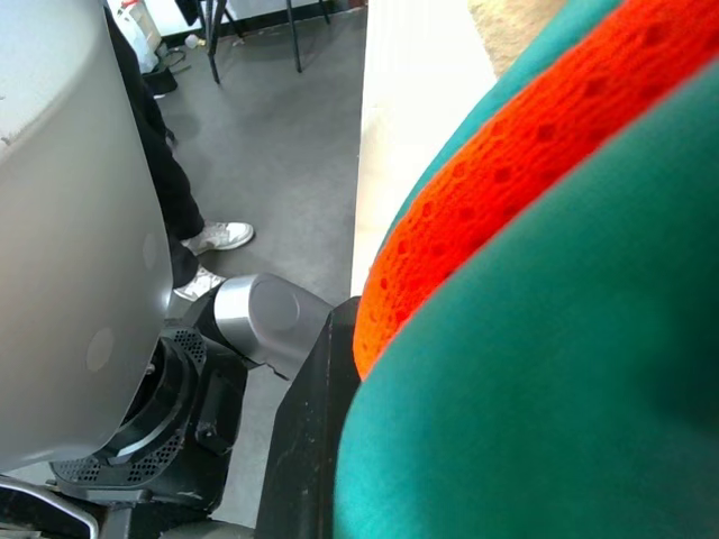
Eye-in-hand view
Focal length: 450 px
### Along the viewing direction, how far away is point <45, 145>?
Its depth is about 9.1 centimetres.

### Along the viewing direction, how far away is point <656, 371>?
Its depth is about 5.7 centimetres.

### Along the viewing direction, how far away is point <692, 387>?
Its depth is about 5.8 centimetres.

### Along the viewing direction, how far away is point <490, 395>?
Its depth is about 5.6 centimetres.

